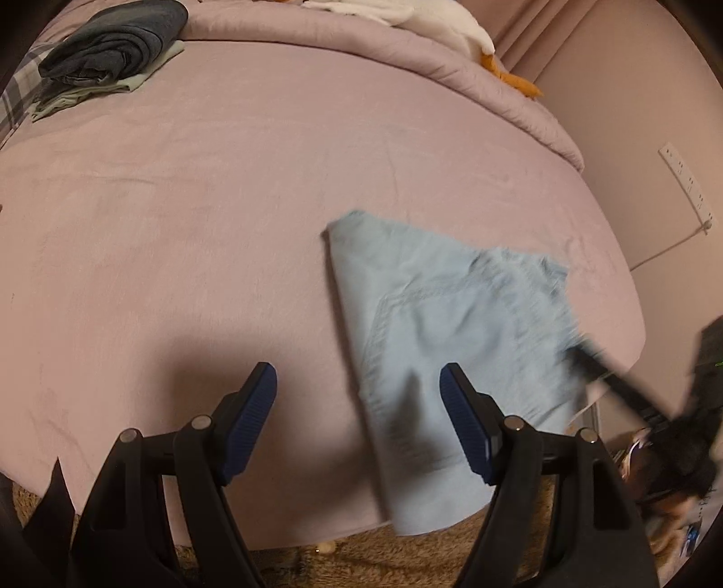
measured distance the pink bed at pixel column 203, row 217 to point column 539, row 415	293 millimetres
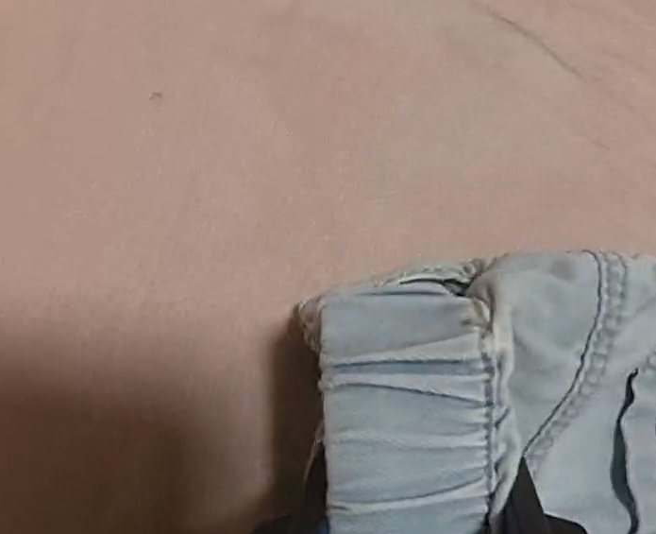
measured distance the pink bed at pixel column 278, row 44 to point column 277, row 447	120 millimetres
